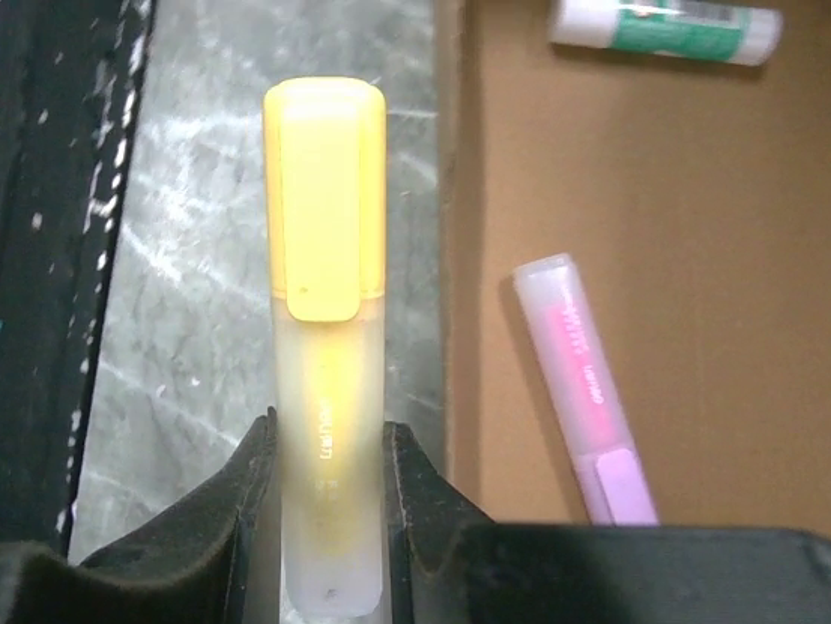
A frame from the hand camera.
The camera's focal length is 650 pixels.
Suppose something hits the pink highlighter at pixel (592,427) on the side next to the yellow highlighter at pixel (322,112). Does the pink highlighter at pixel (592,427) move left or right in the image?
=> right
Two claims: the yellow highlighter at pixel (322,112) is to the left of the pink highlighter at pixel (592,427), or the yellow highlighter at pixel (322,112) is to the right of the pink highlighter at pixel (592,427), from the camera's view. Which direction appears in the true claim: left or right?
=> left
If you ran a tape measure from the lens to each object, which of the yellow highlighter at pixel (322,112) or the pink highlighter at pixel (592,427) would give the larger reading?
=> the pink highlighter
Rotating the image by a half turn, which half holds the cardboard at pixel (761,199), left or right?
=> left
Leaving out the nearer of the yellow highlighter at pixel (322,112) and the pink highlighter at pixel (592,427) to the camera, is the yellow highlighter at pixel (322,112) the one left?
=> no
